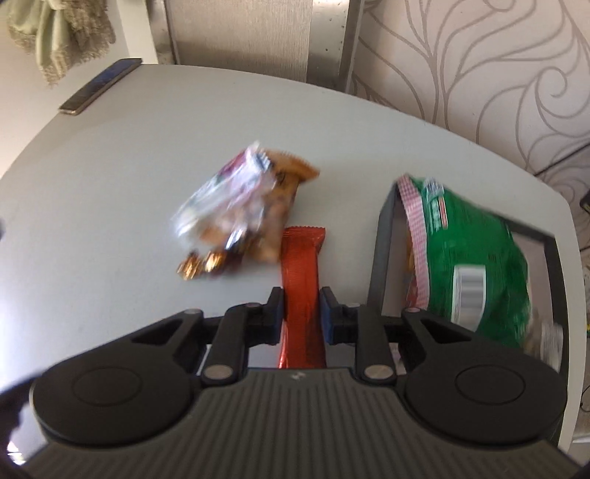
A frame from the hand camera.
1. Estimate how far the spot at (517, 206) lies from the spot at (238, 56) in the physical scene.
Roughly 46.6 cm.
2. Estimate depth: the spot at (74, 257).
Roughly 18.3 cm.
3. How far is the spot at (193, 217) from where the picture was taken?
Roughly 19.2 cm.
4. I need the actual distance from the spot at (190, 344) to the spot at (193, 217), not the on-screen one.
Roughly 13.5 cm.
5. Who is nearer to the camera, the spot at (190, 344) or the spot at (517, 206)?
The spot at (190, 344).
